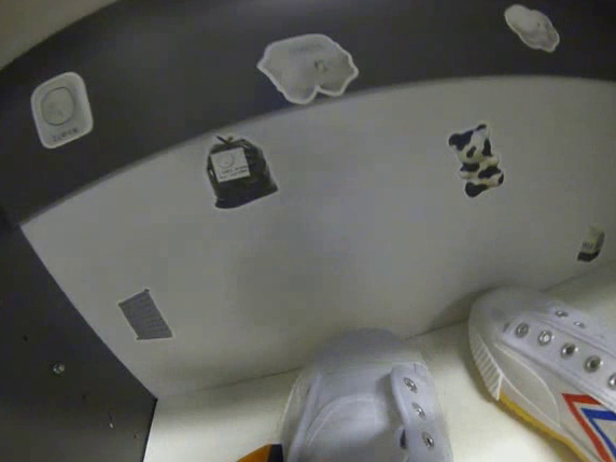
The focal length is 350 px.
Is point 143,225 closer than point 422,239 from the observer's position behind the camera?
Yes

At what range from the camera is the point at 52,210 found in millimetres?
168

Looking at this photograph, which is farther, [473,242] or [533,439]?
[473,242]

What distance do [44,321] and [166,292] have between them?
0.277 feet

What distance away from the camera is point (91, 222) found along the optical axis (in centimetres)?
17.7

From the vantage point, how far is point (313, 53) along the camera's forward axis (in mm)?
158

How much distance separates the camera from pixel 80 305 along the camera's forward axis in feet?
0.637

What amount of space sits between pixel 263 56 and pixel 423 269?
17.8 centimetres

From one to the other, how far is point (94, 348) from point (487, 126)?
309mm

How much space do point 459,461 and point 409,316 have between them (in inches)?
4.88

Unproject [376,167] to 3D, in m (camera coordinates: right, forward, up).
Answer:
(0.038, 0.189, 0.041)

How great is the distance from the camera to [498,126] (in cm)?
18.4

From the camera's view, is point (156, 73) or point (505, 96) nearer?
point (156, 73)

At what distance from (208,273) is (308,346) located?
98 mm

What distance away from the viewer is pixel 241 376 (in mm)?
245

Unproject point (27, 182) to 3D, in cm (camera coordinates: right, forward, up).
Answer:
(-16.7, 15.6, 4.3)

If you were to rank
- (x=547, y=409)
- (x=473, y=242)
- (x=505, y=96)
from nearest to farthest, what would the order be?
(x=547, y=409)
(x=505, y=96)
(x=473, y=242)

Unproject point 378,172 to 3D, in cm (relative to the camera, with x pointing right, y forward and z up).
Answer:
(4.0, 19.1, 3.8)

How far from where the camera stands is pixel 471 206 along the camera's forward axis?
20.6 cm

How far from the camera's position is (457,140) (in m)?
0.187

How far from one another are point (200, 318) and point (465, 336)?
20.0cm

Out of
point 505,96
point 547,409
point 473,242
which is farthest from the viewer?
point 473,242

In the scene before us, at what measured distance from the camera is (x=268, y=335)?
0.753ft
